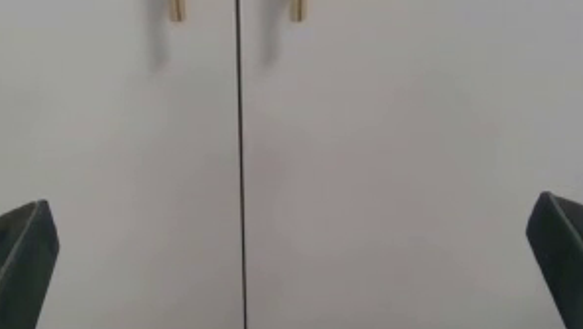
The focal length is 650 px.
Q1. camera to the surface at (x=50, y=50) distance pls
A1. 47.2 centimetres

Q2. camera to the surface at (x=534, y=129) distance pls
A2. 54.3 centimetres

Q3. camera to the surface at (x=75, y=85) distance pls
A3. 49.0 centimetres

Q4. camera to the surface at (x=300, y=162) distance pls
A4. 54.5 centimetres

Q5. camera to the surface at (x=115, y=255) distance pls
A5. 58.7 centimetres

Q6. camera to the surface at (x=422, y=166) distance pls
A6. 55.6 centimetres

